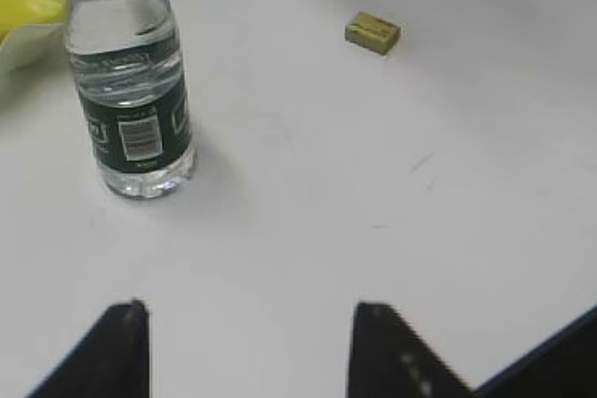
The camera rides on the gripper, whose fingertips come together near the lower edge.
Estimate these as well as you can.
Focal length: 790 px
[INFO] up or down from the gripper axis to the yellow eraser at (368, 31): down
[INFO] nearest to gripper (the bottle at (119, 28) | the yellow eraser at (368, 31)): bottle
